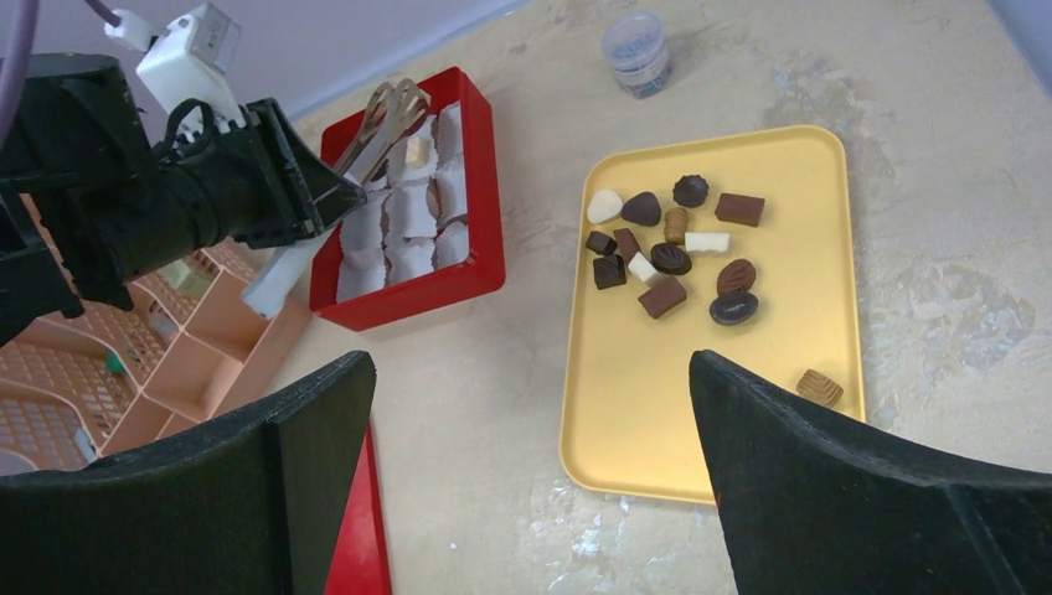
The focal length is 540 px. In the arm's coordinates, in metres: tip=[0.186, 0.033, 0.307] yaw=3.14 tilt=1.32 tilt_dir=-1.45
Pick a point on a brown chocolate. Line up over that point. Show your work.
Brown chocolate: pixel (736, 279)
Going straight down, the gripper lands at: (703, 468)
Offset right in the image ≈ 0.044 m
Offset up in the image ≈ 0.139 m
Image right, in the arm's axes = (cos(yaw), sin(yaw)) = (cos(3.14), sin(3.14)) = (-1.000, 0.002)
Image up, in the arm's axes = (-sin(yaw), cos(yaw)) = (-0.002, -1.000)
Move = offset right × image right + offset up × image up = 0.044 × (-1.000, 0.002) + 0.139 × (-0.002, -1.000) = (-0.044, -0.139) m
Goal = tip + move = (0.186, 0.033) + (-0.044, -0.139) = (0.142, -0.106) m
Length of the move = √((-0.044)² + (-0.139)²) = 0.146 m
Lined up to begin with (within 0.02 m)? 0.146 ≥ 0.02, so no
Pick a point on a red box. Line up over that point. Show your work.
Red box: pixel (473, 278)
Going straight down, the gripper lands at: (703, 468)
Offset right in the image ≈ -0.184 m
Offset up in the image ≈ 0.177 m
Image right, in the arm's axes = (cos(yaw), sin(yaw)) = (cos(3.14), sin(3.14)) = (-1.000, 0.002)
Image up, in the arm's axes = (-sin(yaw), cos(yaw)) = (-0.002, -1.000)
Move = offset right × image right + offset up × image up = -0.184 × (-1.000, 0.002) + 0.177 × (-0.002, -1.000) = (0.184, -0.177) m
Goal = tip + move = (0.186, 0.033) + (0.184, -0.177) = (0.370, -0.144) m
Length of the move = √(0.184² + (-0.177)²) = 0.255 m
Lined up to begin with (within 0.02 m)? 0.255 ≥ 0.02, so no
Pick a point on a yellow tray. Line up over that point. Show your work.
Yellow tray: pixel (629, 446)
Going straight down, the gripper lands at: (703, 468)
Offset right in the image ≈ -0.056 m
Offset up in the image ≈ 0.019 m
Image right, in the arm's axes = (cos(yaw), sin(yaw)) = (cos(3.14), sin(3.14)) = (-1.000, 0.002)
Image up, in the arm's axes = (-sin(yaw), cos(yaw)) = (-0.002, -1.000)
Move = offset right × image right + offset up × image up = -0.056 × (-1.000, 0.002) + 0.019 × (-0.002, -1.000) = (0.056, -0.019) m
Goal = tip + move = (0.186, 0.033) + (0.056, -0.019) = (0.242, 0.014) m
Length of the move = √(0.056² + (-0.019)²) = 0.059 m
Lined up to begin with (within 0.02 m)? 0.059 ≥ 0.02, so no
